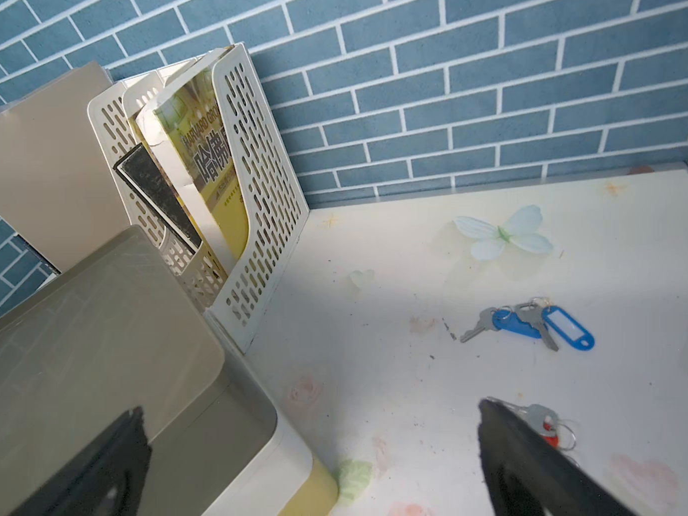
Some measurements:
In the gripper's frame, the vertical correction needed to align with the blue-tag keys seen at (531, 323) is 0.152m down.
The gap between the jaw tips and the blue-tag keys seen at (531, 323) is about 0.349m.
